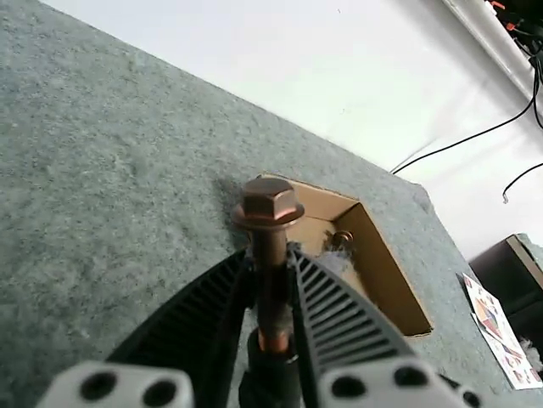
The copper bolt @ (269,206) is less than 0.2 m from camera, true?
Yes.

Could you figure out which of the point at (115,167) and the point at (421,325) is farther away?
My answer is the point at (421,325).

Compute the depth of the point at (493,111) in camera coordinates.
Looks like 0.683 m.

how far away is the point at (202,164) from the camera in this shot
Roughly 0.357 m.

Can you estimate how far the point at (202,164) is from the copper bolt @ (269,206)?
That's roughly 0.265 m.

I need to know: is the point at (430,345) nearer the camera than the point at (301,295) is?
No.

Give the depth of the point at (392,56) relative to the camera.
About 0.529 m.

